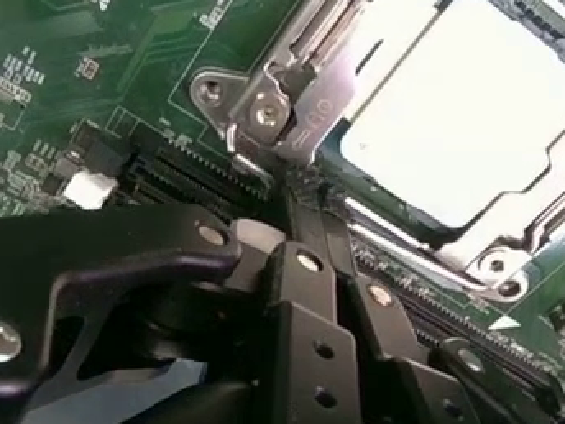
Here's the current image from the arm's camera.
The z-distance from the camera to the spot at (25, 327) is 0.071 meters.
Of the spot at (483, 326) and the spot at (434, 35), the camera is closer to the spot at (434, 35).
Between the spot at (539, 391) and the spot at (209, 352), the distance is 0.117 meters.
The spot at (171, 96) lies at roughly 0.148 meters from the camera.
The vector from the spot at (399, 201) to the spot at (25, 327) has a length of 0.106 meters.
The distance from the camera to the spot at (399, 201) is 0.159 meters.
